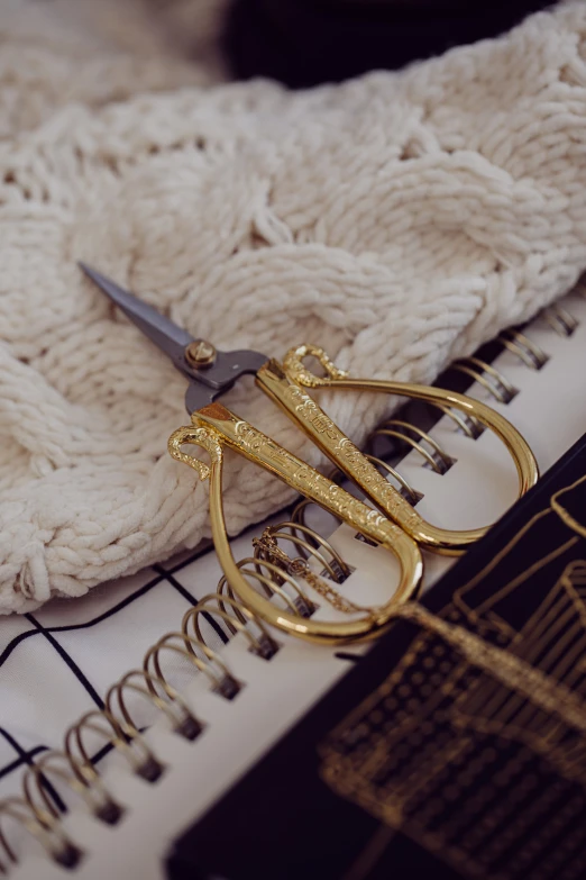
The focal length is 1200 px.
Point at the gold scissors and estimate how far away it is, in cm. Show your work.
Pixel: (292, 469)
Endpoints: (80, 263), (457, 553)
Size in the image = sqrt((457 - 80)**2 + (553 - 263)**2) = 476 px
Real size ~ 11.3 cm
Depth = focal length * real size / size in the image = 1200 * 11.3 / 476 = 28.5 cm
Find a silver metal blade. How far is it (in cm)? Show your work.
Pixel: (177, 344)
Endpoints: (81, 268), (231, 384)
Size in the image = sqrt((231 - 81)**2 + (384 - 268)**2) = 190 px
Real size ~ 4.8 cm
Depth = focal length * real size / size in the image = 1200 * 4.8 / 190 = 30.3 cm
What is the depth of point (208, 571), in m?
0.308
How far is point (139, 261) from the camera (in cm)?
33.2
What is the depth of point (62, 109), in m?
0.371
